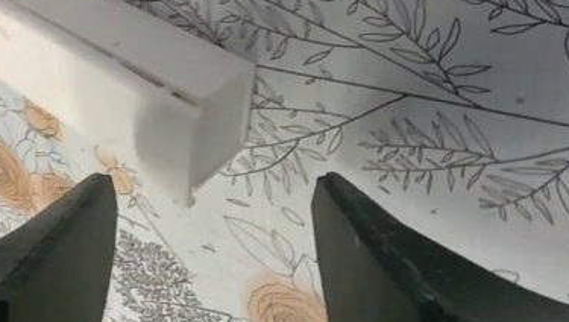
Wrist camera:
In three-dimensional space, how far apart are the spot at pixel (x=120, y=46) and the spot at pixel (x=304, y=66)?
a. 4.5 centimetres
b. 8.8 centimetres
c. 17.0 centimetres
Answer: a.
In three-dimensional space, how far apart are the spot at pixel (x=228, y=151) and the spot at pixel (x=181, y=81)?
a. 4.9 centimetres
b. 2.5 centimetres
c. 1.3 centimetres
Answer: b.
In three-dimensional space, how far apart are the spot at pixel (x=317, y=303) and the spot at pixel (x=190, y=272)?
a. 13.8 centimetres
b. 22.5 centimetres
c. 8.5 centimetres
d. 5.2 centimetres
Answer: d.
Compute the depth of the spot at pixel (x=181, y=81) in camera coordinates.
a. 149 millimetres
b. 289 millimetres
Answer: a.
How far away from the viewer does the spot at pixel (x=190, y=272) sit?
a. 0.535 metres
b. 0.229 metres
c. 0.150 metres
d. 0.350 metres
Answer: b.
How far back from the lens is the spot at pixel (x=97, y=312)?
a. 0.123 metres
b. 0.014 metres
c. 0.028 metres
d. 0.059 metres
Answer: a.
